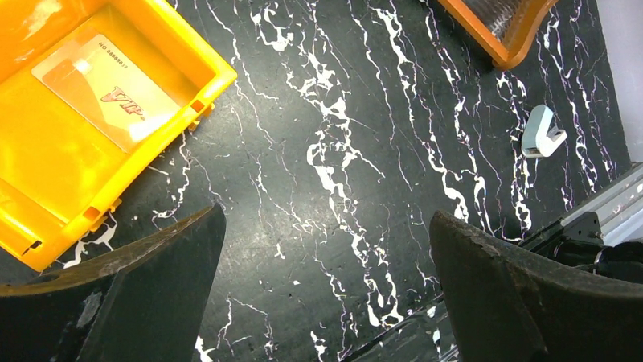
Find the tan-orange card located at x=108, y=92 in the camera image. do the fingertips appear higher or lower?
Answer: The fingertips are lower in the camera image.
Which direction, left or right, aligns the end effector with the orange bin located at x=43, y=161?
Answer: The orange bin located at x=43, y=161? left.
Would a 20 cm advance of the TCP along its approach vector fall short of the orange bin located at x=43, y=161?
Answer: no
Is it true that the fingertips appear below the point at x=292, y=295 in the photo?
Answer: No.
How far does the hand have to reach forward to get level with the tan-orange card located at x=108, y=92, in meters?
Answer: 0.134 m more.
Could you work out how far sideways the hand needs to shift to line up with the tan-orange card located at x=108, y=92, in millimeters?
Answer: For the tan-orange card located at x=108, y=92: 168 mm to the left.
